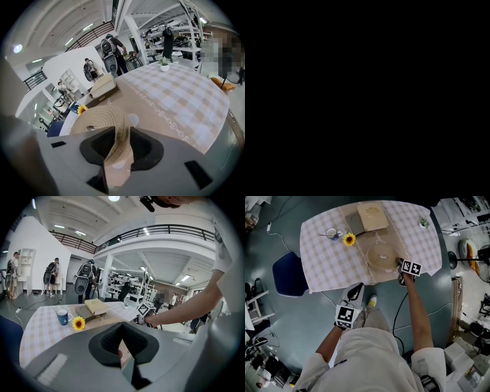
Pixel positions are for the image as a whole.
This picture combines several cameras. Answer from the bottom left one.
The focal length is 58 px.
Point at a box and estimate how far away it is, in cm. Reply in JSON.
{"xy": [96, 307], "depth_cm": 46.7}
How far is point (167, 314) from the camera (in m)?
0.22
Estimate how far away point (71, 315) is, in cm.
31.3
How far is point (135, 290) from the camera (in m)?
2.26
